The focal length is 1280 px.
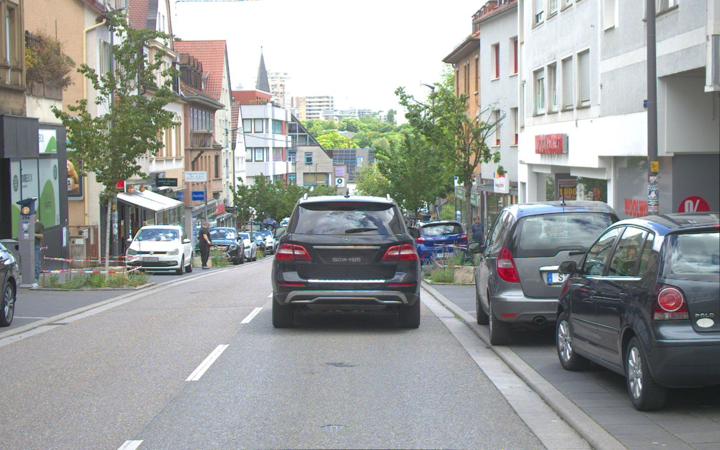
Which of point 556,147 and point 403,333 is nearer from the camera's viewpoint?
point 403,333

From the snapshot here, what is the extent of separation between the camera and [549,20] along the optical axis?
4182 centimetres

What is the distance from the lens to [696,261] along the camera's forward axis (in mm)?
9481

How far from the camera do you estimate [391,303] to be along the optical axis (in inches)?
615

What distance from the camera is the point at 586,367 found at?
11847 millimetres

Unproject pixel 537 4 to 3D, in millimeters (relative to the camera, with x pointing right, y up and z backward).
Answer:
(6109, 7295, -43630)

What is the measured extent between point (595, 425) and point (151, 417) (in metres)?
3.30

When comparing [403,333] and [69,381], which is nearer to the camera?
[69,381]

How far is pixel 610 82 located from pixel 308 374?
21.4m

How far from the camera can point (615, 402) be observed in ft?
33.9

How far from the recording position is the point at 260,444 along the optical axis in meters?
8.59

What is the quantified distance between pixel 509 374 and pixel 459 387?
4.07ft

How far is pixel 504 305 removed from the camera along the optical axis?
14210mm

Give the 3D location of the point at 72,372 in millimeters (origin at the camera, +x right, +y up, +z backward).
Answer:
(-2770, -1466, -12484)

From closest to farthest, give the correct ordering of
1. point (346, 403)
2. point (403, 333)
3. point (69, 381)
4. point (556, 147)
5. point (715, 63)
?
point (346, 403) < point (69, 381) < point (403, 333) < point (715, 63) < point (556, 147)

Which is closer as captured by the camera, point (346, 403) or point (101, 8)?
point (346, 403)

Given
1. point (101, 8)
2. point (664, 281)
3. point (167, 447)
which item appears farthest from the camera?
point (101, 8)

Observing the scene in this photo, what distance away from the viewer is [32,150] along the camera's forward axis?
103 ft

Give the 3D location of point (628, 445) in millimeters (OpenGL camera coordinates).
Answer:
(1801, -1483, -8535)

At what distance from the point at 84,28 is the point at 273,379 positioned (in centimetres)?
3769

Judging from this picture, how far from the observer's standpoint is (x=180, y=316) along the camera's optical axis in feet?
64.2

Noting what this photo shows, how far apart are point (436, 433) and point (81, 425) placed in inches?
102

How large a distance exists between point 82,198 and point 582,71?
20.2 m
